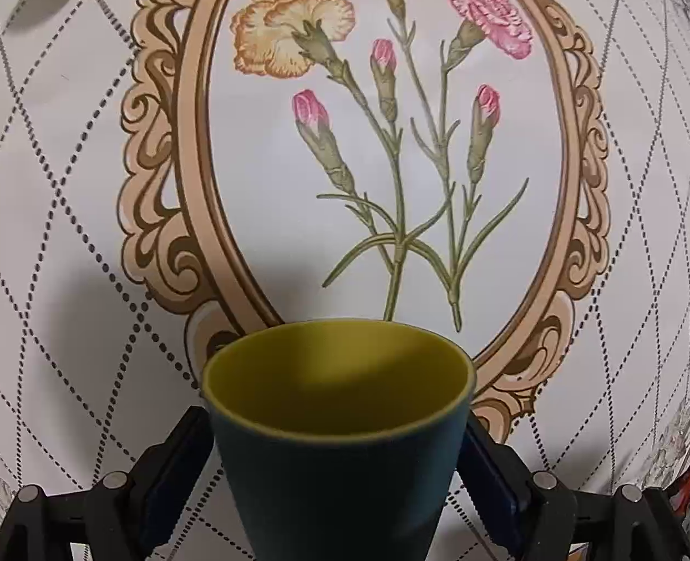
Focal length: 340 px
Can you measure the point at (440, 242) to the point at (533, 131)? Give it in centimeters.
~6.6 centimeters
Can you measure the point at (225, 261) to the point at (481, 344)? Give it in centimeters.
~10.3 centimeters
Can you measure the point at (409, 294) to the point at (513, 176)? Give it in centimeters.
~6.4 centimeters
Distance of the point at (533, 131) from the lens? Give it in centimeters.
About 11.5 centimeters.
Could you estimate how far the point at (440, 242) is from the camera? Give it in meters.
0.119 meters.
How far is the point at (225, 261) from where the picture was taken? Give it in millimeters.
110 millimeters from the camera.
